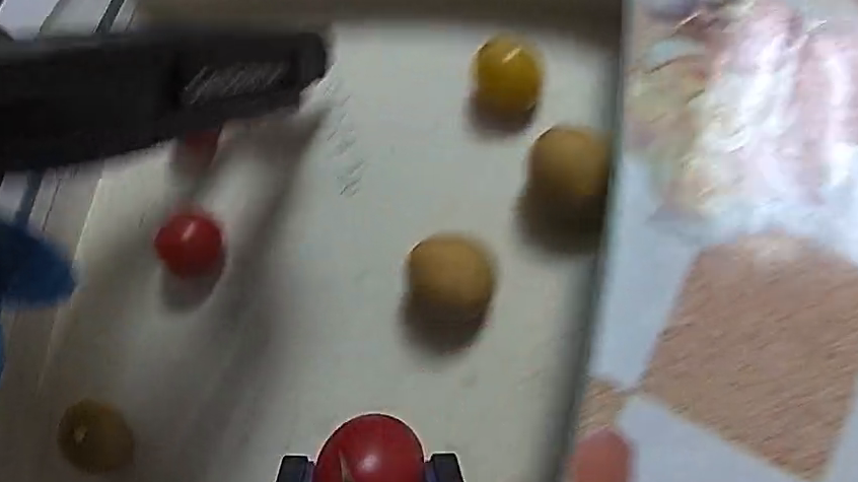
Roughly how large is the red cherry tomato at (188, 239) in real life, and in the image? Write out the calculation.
Real span: about 2.2 cm
Endpoints: (188, 210), (188, 277)
Span in pixels = 277 - 210 = 67 px
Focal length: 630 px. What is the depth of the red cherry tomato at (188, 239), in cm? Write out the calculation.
Distance from the camera = focal length * real span / span in pixels = 630 * 2.2 / 67 = 20.7 cm
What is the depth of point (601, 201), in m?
0.161
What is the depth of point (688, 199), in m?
0.169
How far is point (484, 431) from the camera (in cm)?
17.3
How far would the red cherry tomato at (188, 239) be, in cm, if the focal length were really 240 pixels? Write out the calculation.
Distance from the camera = focal length * real span / span in pixels = 240 * 2.2 / 67 = 7.9 cm
